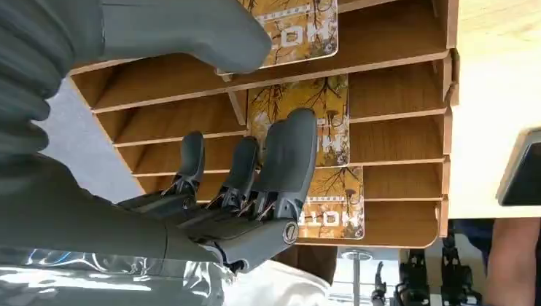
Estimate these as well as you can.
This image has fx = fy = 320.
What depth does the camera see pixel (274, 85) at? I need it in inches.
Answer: about 6.7 in
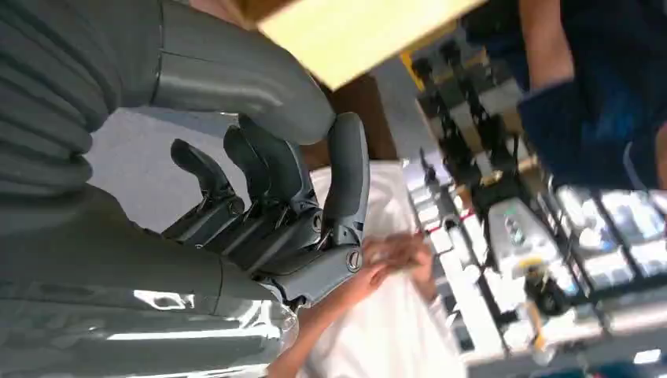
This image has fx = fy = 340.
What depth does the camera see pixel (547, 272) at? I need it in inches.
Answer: about 65.8 in
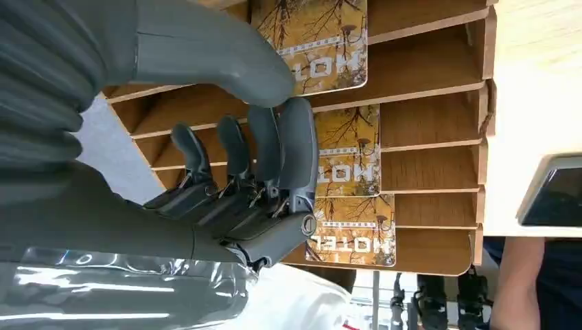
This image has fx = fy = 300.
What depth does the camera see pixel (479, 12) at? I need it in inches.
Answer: about 4.0 in
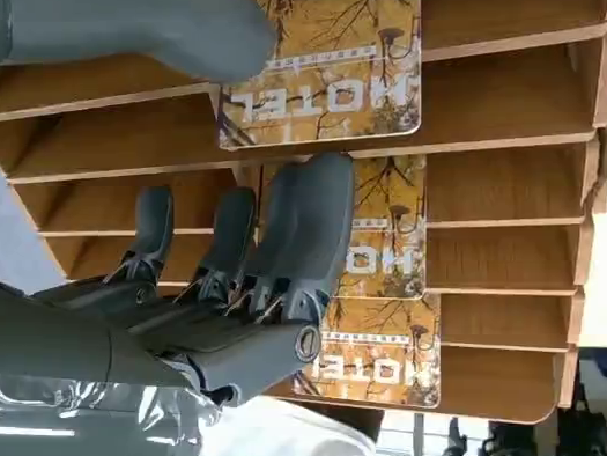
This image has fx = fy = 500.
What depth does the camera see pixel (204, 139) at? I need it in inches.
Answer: about 6.4 in
